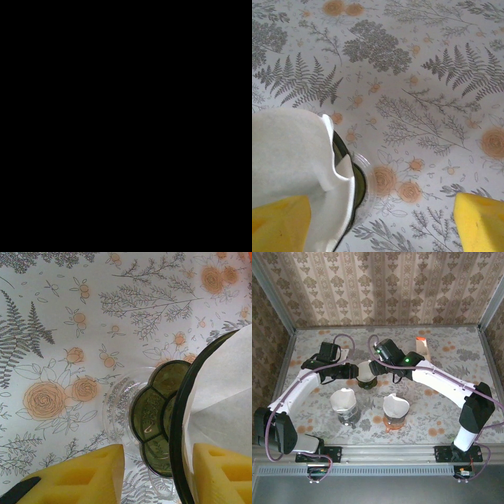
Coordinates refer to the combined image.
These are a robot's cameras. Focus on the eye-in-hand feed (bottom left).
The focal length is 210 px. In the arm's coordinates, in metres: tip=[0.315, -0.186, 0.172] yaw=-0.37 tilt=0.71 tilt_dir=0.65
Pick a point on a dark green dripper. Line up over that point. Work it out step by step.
Dark green dripper: pixel (152, 409)
Spot straight below the gripper: (158, 453)
Error right in the picture ≈ 0.021 m, ignoring height (the point only appears left of the landing spot because of the viewpoint)
Error up in the picture ≈ 0.019 m
Picture right, in the arm's axes = (cos(yaw), sin(yaw)) = (cos(-0.37), sin(-0.37)) = (0.932, -0.362)
Picture up, in the arm's axes = (-sin(yaw), cos(yaw)) = (0.362, 0.932)
Move = error right × picture right + error up × picture up = 0.021 × (0.932, -0.362) + 0.019 × (0.362, 0.932) = (0.026, 0.010) m
Goal = tip + move = (0.315, -0.186) + (0.026, 0.010) = (0.341, -0.176) m
Length of the move = √(0.026² + 0.010²) = 0.028 m
Lined up already (within 0.02 m)? 0.028 ≥ 0.02, so no
